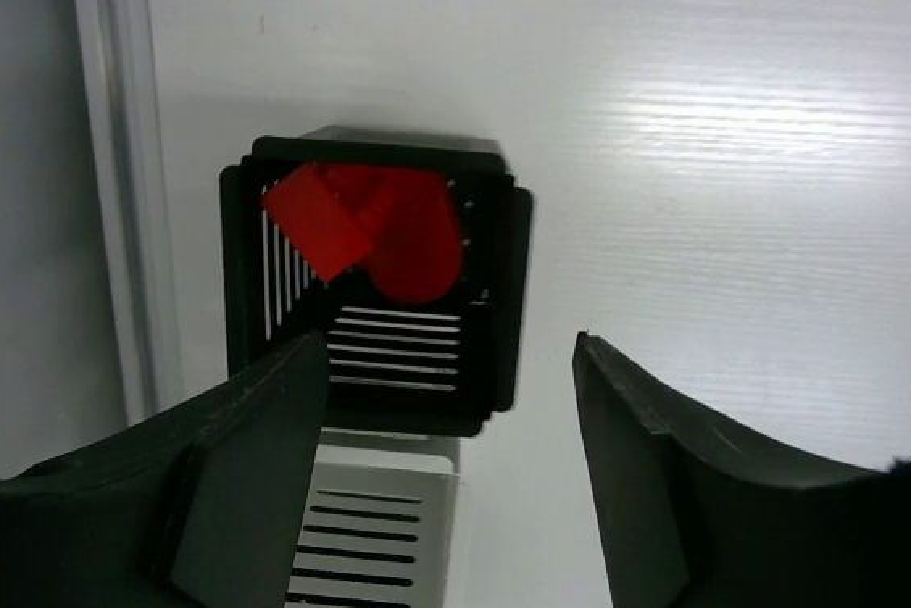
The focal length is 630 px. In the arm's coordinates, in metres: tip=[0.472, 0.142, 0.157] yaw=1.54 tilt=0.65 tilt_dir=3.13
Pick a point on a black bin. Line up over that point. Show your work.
Black bin: at (429, 370)
Going straight down, the gripper lands at: (461, 260)
Gap right in the picture ≈ -0.010 m
Gap up in the picture ≈ -0.030 m
Picture right, in the arm's axes = (cos(yaw), sin(yaw)) = (cos(1.54), sin(1.54)) = (0.031, 1.000)
Picture up, in the arm's axes = (-sin(yaw), cos(yaw)) = (-1.000, 0.031)
Move = gap right * picture right + gap up * picture up = -0.010 * (0.031, 1.000) + (-0.030) * (-1.000, 0.031) = (0.030, -0.011) m
New position = tip + move = (0.472, 0.142) + (0.030, -0.011) = (0.502, 0.131) m
Distance to move = sqrt(0.030^2 + (-0.011)^2) = 0.032 m
Lined up to begin with (within 0.02 m)? 0.032 >= 0.02, so no
